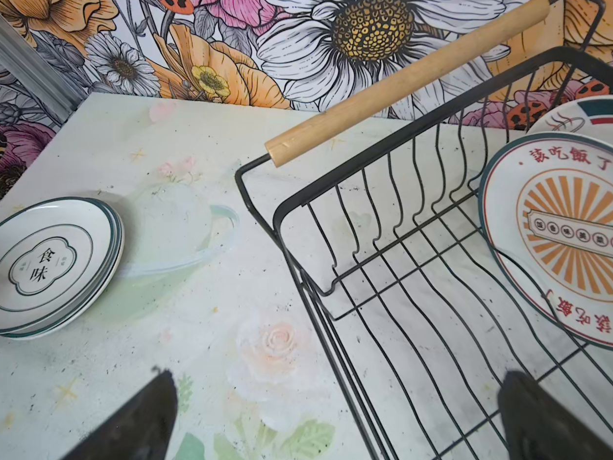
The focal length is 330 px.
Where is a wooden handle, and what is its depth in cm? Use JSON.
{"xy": [297, 140], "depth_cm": 22.9}
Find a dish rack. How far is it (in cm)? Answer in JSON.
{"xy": [424, 324], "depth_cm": 34.3}
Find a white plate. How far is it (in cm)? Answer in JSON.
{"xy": [581, 214], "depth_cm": 26.4}
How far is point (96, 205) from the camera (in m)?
0.47
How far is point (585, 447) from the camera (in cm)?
6.1
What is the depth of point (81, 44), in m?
0.55
